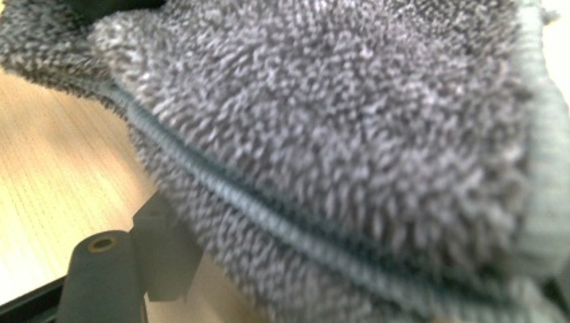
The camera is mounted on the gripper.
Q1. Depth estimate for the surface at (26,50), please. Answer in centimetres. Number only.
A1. 7.5

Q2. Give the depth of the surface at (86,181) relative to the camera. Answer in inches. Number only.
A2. 4.5

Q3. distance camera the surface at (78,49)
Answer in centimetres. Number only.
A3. 7.6

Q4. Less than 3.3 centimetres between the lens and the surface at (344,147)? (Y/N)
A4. N

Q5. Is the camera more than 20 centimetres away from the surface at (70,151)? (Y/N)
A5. N

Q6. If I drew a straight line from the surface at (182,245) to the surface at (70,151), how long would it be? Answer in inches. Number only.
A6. 3.1

